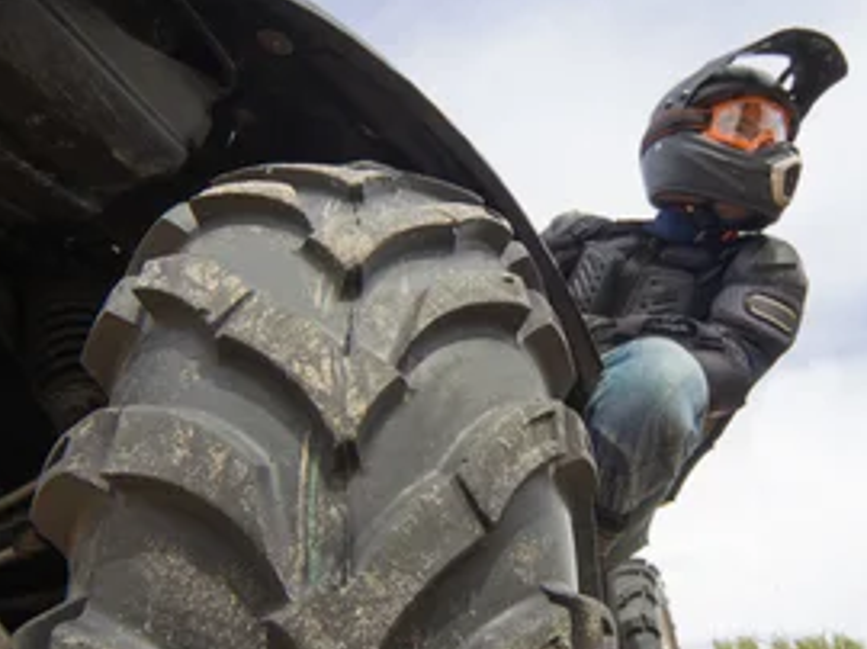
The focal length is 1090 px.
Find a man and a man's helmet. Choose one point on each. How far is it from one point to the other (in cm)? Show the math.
Man: pixel (691, 274), depth ≈ 173.9 cm
Man's helmet: pixel (740, 126), depth ≈ 176.8 cm
Offset across the image ≈ 25.7 cm
Depth offset = 176.8 - 173.9 = 2.9 cm
Total distance = √(offset across the image² + depth offset²) = √(25.7² + 2.9²) = 25.9 cm
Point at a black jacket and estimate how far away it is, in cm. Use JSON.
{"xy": [685, 293], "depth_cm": 171.3}
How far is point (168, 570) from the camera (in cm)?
60.4
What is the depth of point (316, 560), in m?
0.610
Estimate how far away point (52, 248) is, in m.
0.964
